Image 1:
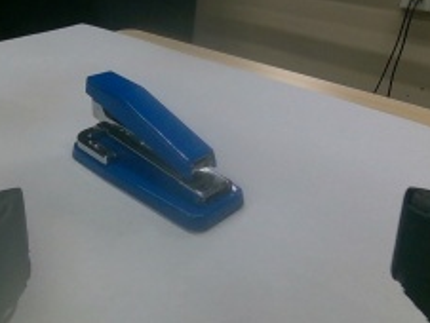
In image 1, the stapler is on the left.
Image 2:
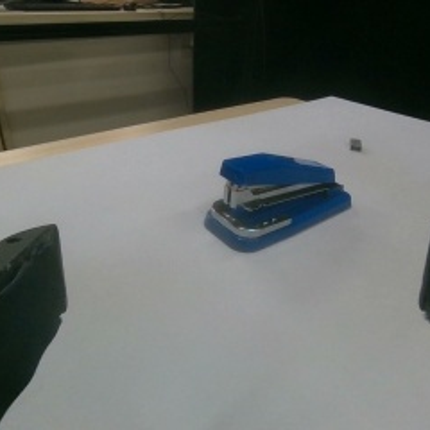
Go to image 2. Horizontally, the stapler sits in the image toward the right.
